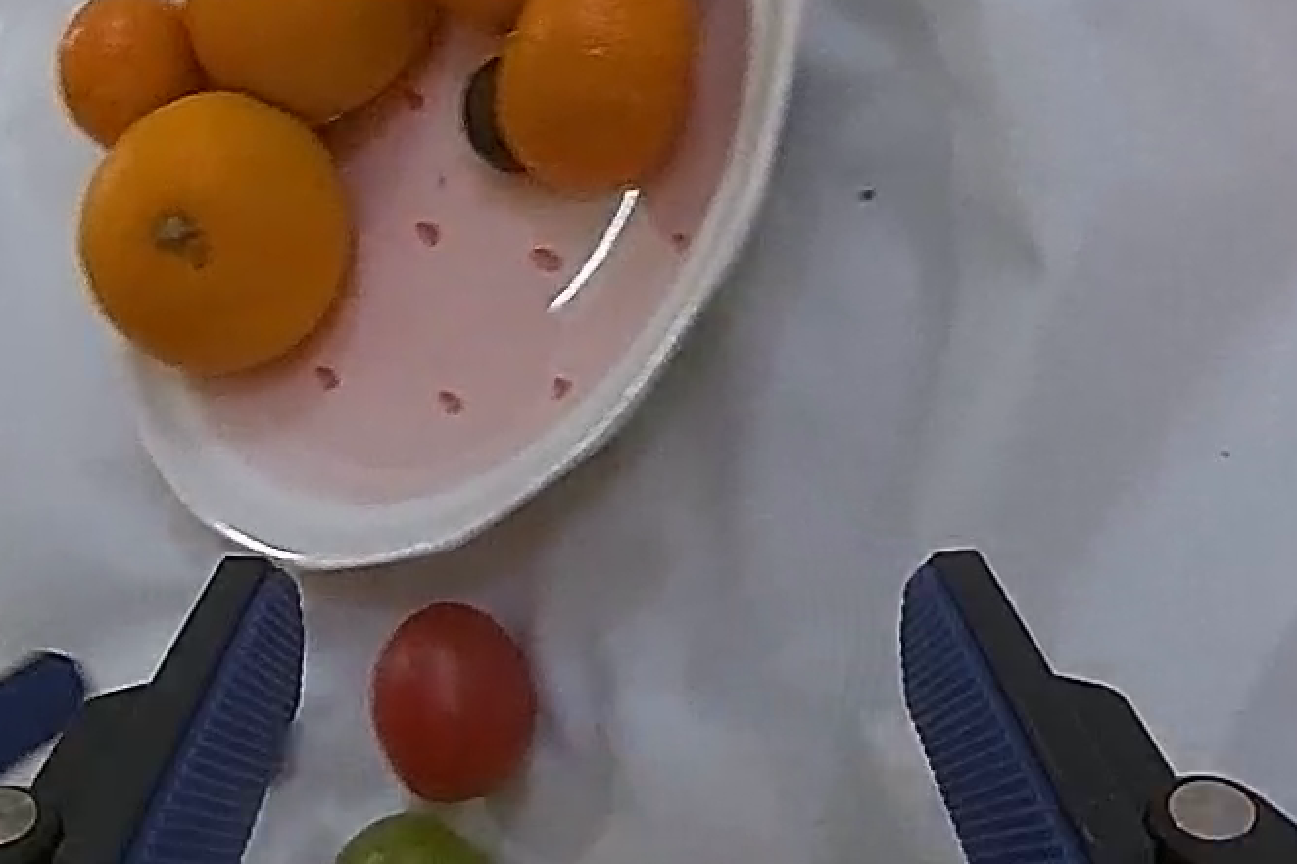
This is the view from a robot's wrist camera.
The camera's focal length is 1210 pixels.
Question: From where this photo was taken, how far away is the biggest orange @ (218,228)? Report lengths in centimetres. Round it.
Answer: 25 centimetres

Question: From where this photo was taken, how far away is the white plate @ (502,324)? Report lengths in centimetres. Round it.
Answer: 25 centimetres

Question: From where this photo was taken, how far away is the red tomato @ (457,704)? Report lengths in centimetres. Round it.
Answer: 21 centimetres

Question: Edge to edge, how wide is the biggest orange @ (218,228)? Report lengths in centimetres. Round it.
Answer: 6 centimetres

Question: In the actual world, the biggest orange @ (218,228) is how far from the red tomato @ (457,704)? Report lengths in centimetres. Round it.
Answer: 11 centimetres

